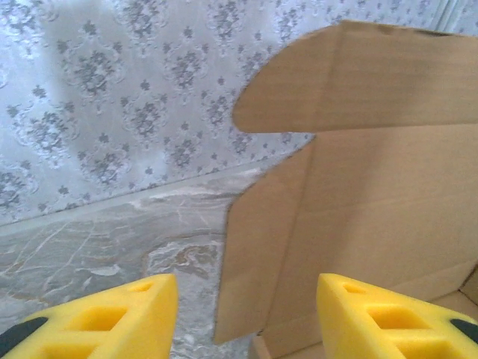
Operator: Is the box at pixel column 372, row 205 on the left or right of the gripper as seen in the photo?
Robot: Hmm, right.
Operator: How far should the end effector advance along its axis to be level with the box at pixel column 372, row 205 in m?
Robot: The box at pixel column 372, row 205: 0.096 m.
